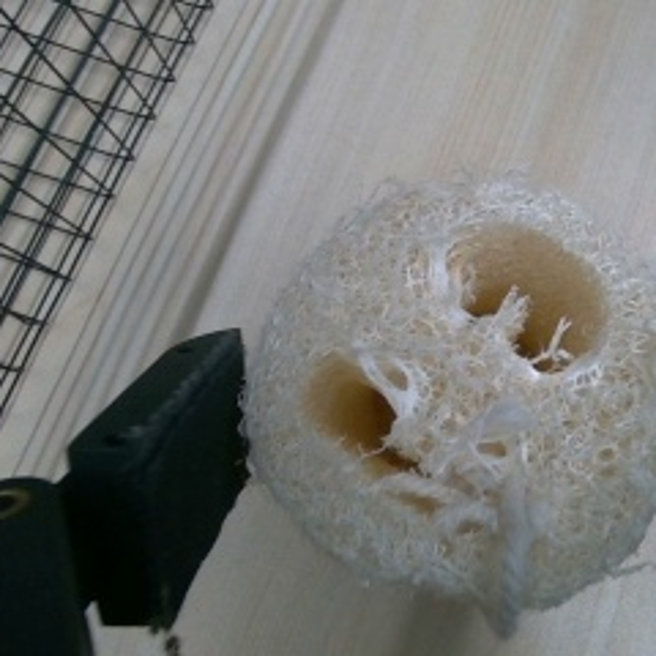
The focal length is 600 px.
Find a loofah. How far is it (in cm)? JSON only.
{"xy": [463, 430], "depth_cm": 7.7}
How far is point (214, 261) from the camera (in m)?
0.166
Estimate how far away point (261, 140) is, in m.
0.173
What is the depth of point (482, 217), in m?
0.088
